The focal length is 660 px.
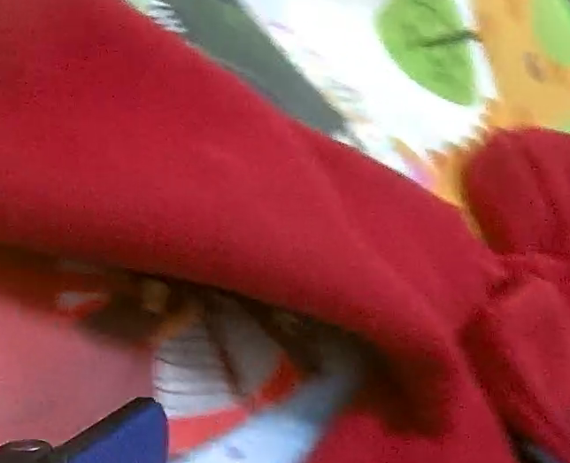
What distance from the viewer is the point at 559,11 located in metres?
0.75

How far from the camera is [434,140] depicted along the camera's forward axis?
47.3 centimetres

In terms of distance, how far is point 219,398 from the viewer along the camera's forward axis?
0.713 feet

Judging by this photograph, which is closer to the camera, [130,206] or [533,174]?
[130,206]

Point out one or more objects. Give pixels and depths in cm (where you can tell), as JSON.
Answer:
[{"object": "red fleece garment", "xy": [163, 157]}, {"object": "bunched hood", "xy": [552, 201], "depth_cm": 40.8}]

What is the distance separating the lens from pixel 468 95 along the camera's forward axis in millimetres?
591

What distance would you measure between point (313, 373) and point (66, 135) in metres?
0.13

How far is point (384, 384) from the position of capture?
261mm

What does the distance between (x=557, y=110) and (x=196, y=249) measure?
0.65m

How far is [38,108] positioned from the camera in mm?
172

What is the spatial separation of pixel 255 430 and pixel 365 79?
292 mm

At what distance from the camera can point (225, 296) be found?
242 millimetres

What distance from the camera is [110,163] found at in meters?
0.18

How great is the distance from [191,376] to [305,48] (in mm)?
250

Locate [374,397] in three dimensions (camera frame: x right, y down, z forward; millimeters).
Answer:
(35, 66, 256)

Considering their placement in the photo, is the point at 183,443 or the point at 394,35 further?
the point at 394,35

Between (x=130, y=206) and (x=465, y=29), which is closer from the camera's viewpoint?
(x=130, y=206)

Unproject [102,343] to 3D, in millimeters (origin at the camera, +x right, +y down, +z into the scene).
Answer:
(-57, 34, 198)
